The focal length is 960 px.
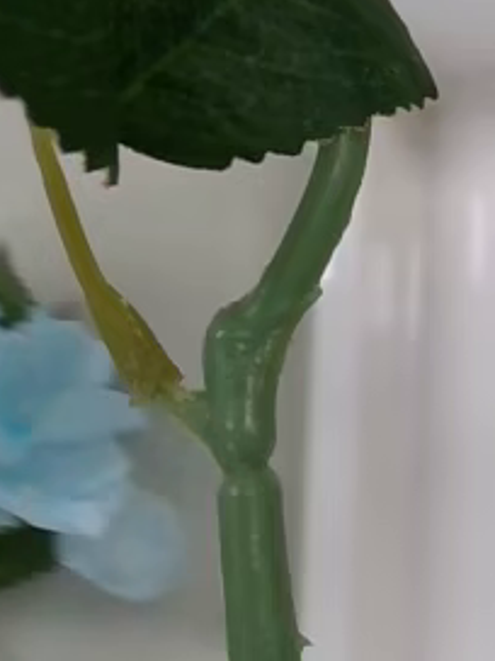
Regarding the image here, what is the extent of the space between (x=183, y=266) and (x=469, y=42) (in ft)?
0.343

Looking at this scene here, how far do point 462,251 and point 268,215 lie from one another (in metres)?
0.063

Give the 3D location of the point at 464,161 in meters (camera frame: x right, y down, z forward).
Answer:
(0.059, -0.045, 0.268)

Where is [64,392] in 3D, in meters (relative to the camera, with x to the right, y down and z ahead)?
(-0.050, 0.017, 0.264)

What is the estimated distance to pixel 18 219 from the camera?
334mm

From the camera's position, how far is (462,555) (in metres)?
0.240

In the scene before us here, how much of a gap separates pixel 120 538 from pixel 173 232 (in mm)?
96

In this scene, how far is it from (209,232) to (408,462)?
99 millimetres

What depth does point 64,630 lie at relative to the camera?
28.9 centimetres

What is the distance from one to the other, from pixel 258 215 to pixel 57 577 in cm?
12.8

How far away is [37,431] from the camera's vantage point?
0.258 meters

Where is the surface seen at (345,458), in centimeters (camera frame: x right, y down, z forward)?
(2.4, 3.1, 23.2)

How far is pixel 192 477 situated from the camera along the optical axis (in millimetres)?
284

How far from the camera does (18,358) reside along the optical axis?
0.261 meters

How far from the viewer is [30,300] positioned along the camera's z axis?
31.9 centimetres

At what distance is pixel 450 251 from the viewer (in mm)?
263

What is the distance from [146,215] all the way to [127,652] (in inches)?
5.37

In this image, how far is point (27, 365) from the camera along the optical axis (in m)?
0.262
